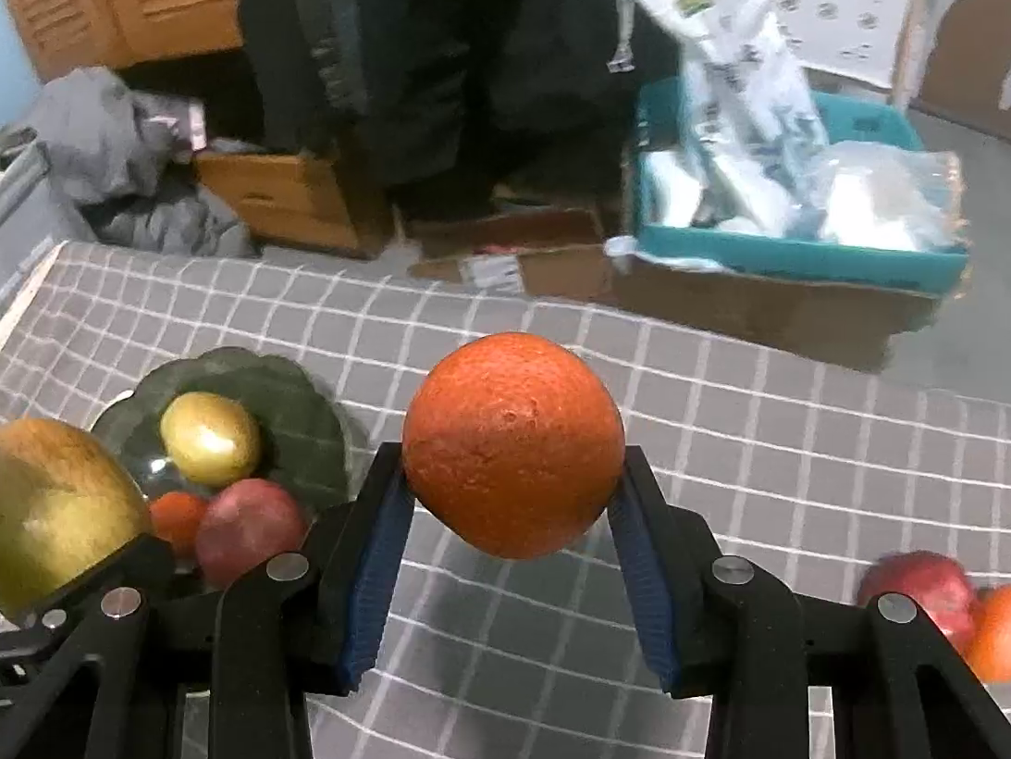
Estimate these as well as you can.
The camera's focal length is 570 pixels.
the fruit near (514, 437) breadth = 42 mm
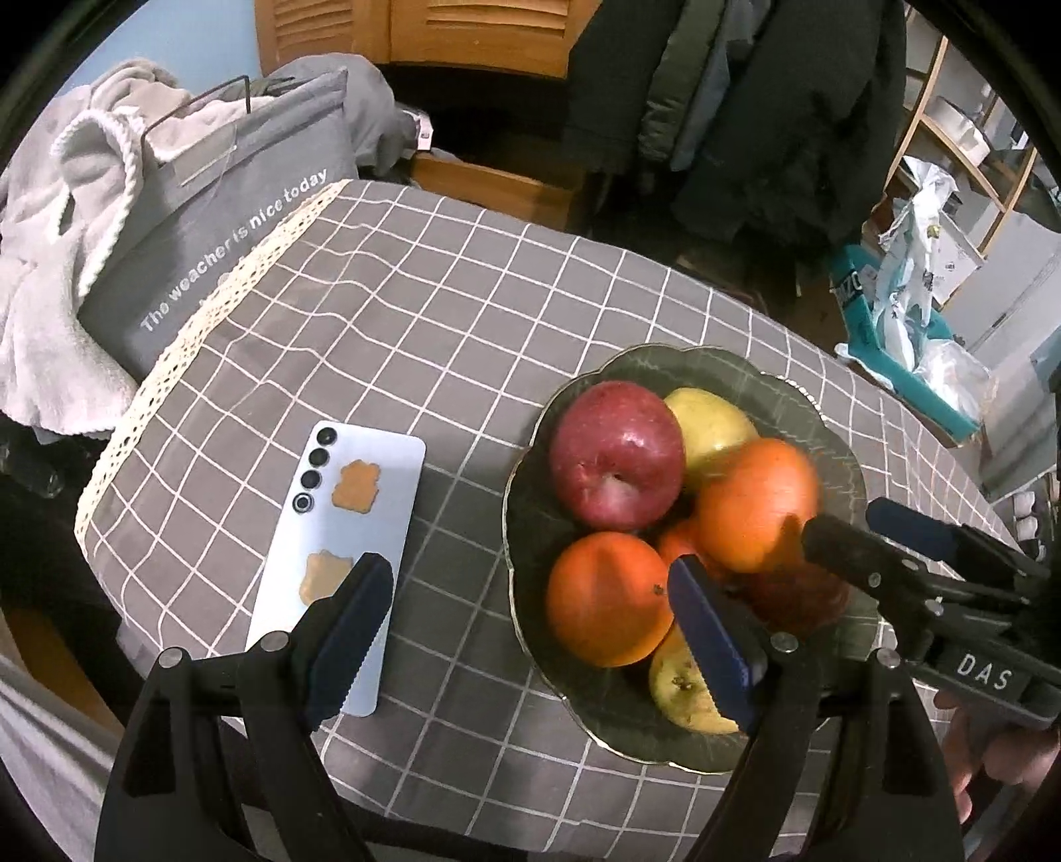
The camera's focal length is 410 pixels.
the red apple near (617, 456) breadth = 64 mm
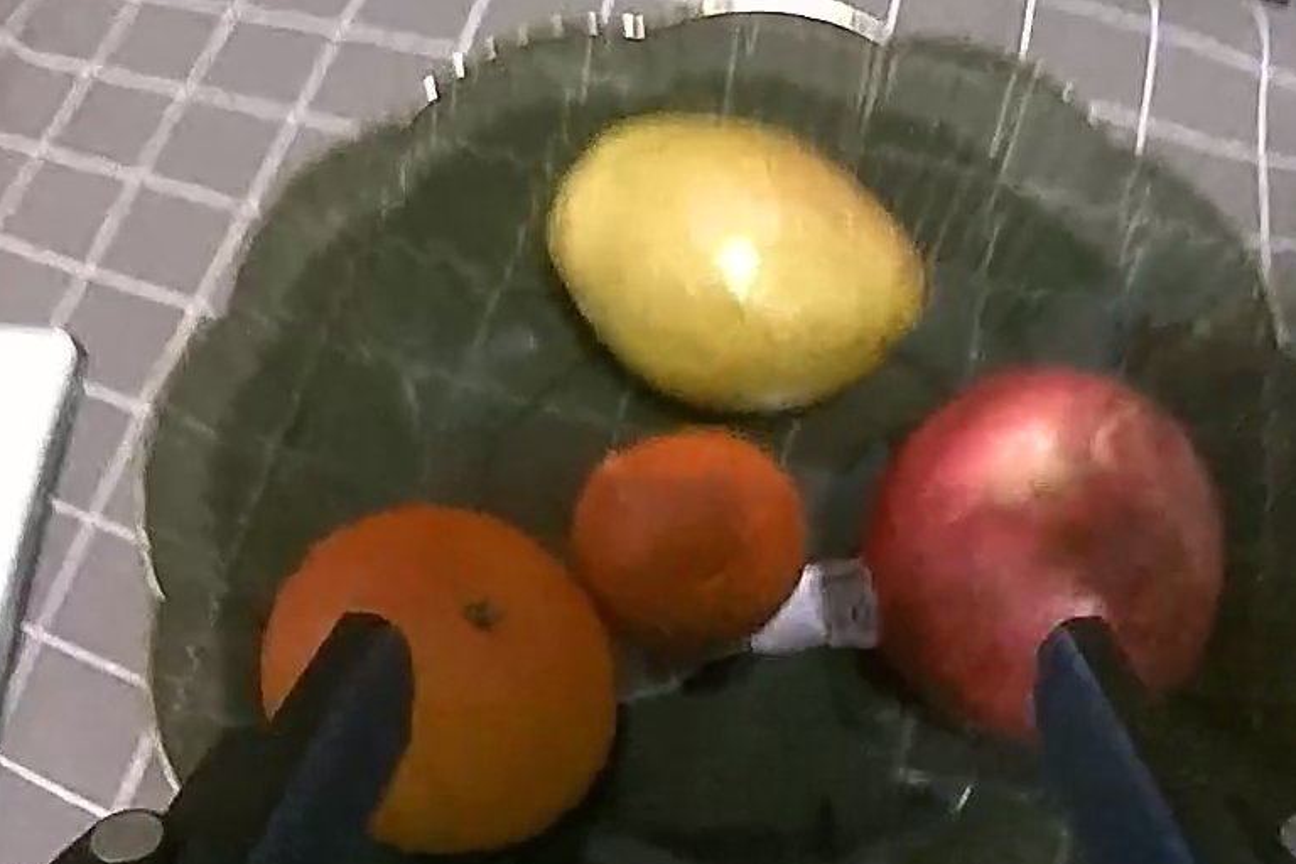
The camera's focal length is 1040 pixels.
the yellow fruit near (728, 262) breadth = 76 mm
